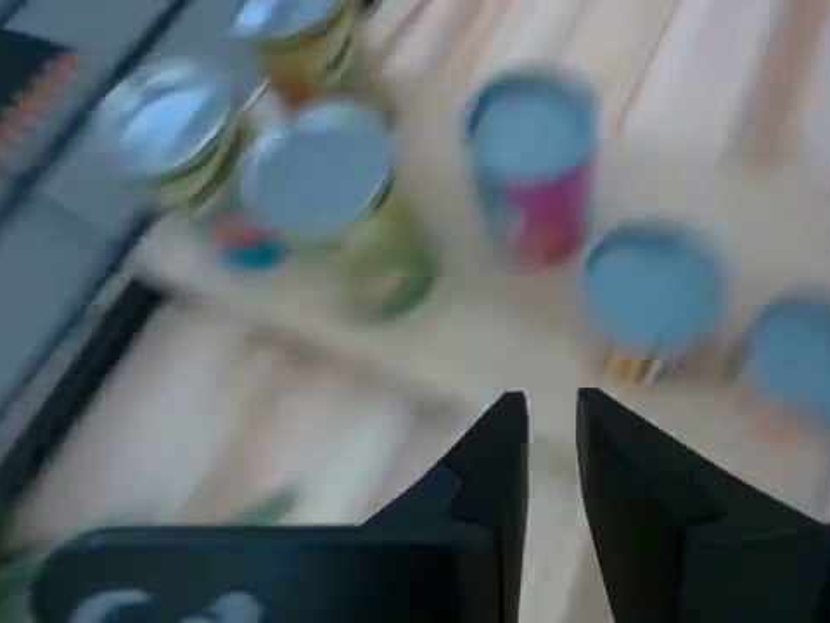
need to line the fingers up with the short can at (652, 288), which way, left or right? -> right
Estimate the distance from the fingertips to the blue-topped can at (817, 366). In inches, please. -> 7.8 inches
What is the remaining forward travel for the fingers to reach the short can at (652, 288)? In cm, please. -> 14.3 centimeters
